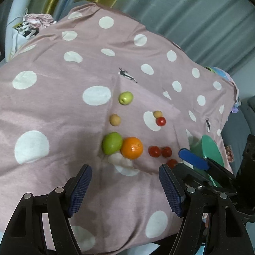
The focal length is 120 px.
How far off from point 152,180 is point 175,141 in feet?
0.615

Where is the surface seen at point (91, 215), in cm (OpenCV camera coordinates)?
(-5.6, 13.8, 14.7)

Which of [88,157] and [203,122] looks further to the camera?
[203,122]

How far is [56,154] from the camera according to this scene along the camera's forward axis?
174 millimetres

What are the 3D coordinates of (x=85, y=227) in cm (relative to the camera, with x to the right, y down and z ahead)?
(-6.6, 15.5, 13.1)

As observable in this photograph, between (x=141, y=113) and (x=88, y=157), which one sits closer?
(x=88, y=157)

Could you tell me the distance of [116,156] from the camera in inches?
9.59

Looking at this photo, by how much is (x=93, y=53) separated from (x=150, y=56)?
30.0 centimetres

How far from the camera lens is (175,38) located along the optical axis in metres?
0.806

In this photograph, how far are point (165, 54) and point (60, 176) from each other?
69.2 cm

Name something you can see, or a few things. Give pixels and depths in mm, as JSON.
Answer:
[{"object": "pink dotted cloth", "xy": [52, 117], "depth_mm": 201}, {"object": "orange", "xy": [132, 150], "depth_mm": 231}, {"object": "large green fruit", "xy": [112, 145], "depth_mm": 220}, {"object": "red tomato", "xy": [161, 121], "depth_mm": 361}, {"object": "small green apple", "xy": [125, 97], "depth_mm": 316}]

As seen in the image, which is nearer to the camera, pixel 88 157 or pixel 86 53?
pixel 88 157

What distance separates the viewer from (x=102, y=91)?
11.19 inches

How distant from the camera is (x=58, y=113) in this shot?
0.213 metres

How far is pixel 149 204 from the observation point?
193 mm

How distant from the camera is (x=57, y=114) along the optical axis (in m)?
0.211

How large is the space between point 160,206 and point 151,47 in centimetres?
66.5

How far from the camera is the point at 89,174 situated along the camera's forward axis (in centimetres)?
10.7
